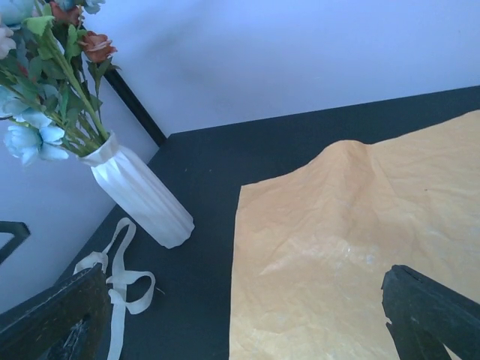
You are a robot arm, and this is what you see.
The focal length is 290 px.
### Does the vase measure less than 6in from side to side? (Y/N)
Y.

### So how far is the vase @ (125,178) from the ribbon @ (122,277)? Tell me briefly.
Between the vase @ (125,178) and the ribbon @ (122,277), the distance is 9in.

